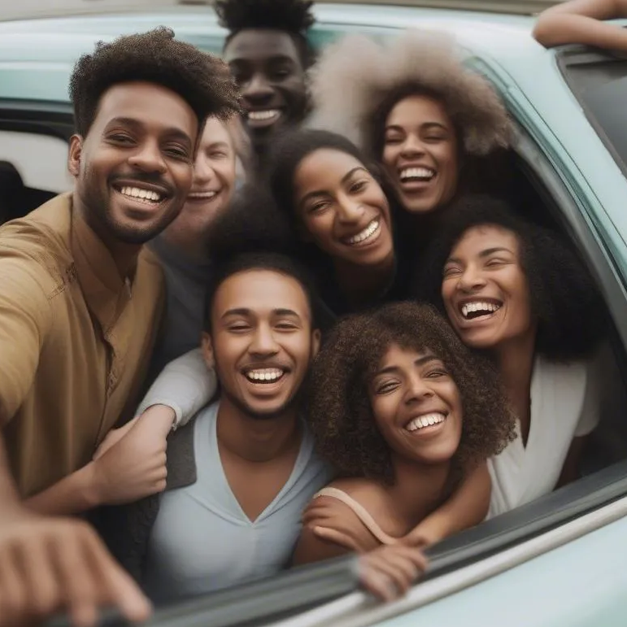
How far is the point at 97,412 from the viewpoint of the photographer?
77.1 inches

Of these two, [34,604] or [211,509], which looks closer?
[34,604]

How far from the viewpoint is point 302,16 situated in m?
2.77

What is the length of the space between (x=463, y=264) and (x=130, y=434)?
0.71m

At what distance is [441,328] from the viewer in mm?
2004

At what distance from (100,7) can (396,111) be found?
1303 mm

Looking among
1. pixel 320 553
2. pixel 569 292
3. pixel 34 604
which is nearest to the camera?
pixel 34 604

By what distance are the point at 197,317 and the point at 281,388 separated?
1.25 ft

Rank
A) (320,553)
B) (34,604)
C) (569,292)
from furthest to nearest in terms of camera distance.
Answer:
(569,292), (320,553), (34,604)

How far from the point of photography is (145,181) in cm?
192

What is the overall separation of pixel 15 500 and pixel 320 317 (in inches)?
39.3

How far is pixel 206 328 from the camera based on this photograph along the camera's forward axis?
2.07 meters

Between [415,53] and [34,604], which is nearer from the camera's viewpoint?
[34,604]

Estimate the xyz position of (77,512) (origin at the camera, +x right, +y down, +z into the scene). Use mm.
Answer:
(-382, 323, 1798)

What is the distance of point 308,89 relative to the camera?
263 cm

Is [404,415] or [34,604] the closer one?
[34,604]

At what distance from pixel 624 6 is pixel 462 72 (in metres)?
0.44

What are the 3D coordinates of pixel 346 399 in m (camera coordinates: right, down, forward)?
(0.06, 0.15, 1.96)

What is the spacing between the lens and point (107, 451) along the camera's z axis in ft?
6.06

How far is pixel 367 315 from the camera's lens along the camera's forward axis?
2.05 m

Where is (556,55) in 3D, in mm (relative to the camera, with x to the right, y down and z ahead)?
(484, -513, 2162)

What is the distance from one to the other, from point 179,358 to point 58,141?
69cm

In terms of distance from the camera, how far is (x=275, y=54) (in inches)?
105
